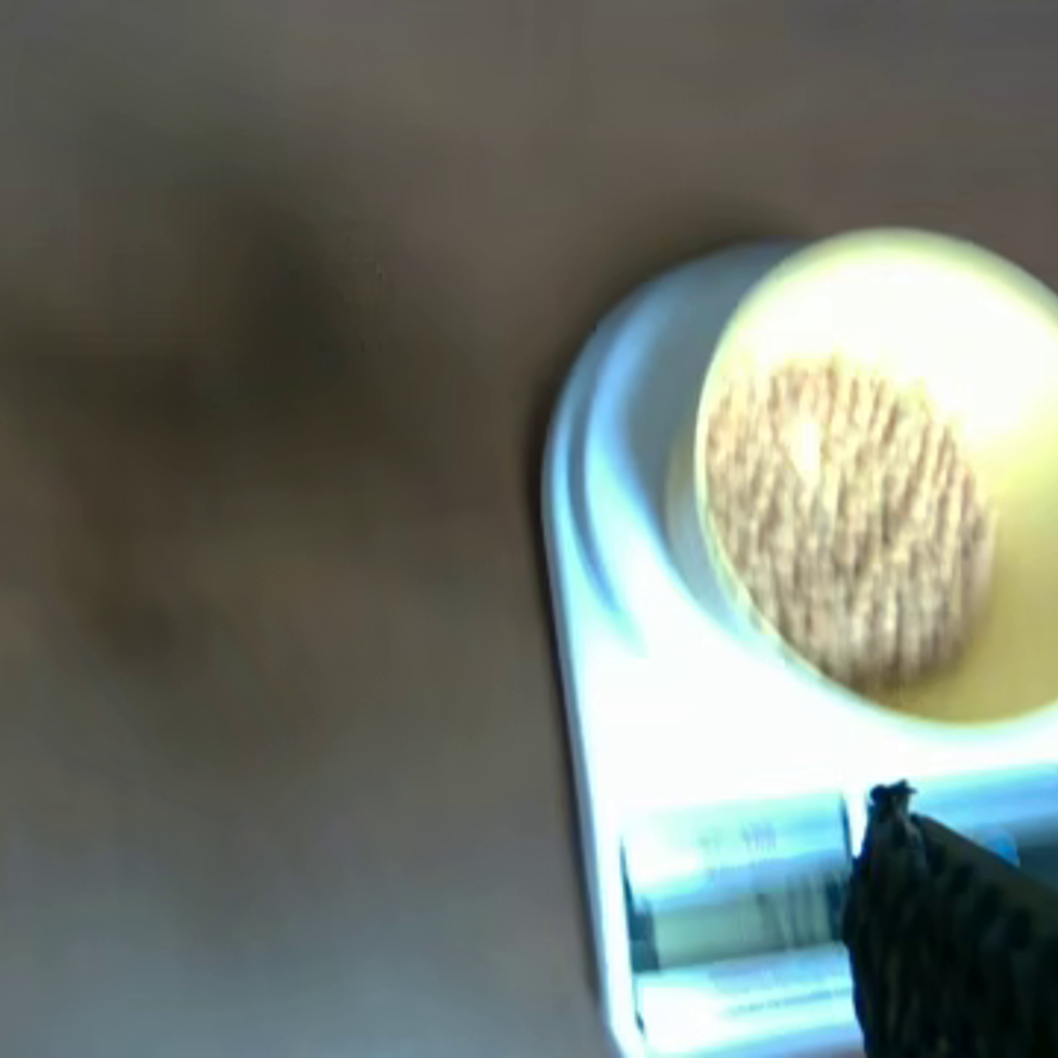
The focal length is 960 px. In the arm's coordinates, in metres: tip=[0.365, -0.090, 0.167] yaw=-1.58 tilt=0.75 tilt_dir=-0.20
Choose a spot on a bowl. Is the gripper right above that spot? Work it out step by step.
Bowl: pixel (894, 298)
Going straight down, the gripper lands at: (295, 819)
Gap right in the picture ≈ 0.145 m
Gap up in the picture ≈ 0.132 m
Picture right, in the arm's axes = (cos(yaw), sin(yaw)) = (cos(-1.58), sin(-1.58)) = (-0.009, -1.000)
Picture up, in the arm's axes = (-sin(yaw), cos(yaw)) = (1.000, -0.009)
Move = gap right × picture right + gap up × picture up = 0.145 × (-0.009, -1.000) + 0.132 × (1.000, -0.009) = (0.131, -0.146) m
New position = tip + move = (0.365, -0.090) + (0.131, -0.146) = (0.496, -0.236) m
Distance to move = √(0.131² + (-0.146)²) = 0.196 m
Lined up (within 0.02 m)? 0.196 ≥ 0.02, so no
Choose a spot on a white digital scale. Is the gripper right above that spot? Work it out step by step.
White digital scale: pixel (733, 753)
Going straight down, the gripper lands at: (295, 819)
Gap right in the picture ≈ 0.119 m
Gap up in the picture ≈ 0.019 m
Picture right, in the arm's axes = (cos(yaw), sin(yaw)) = (cos(-1.58), sin(-1.58)) = (-0.009, -1.000)
Picture up, in the arm's axes = (-sin(yaw), cos(yaw)) = (1.000, -0.009)
Move = gap right × picture right + gap up × picture up = 0.119 × (-0.009, -1.000) + 0.019 × (1.000, -0.009) = (0.018, -0.119) m
New position = tip + move = (0.365, -0.090) + (0.018, -0.119) = (0.383, -0.209) m
Distance to move = √(0.018² + (-0.119)²) = 0.120 m
Lined up (within 0.02 m)? 0.120 ≥ 0.02, so no
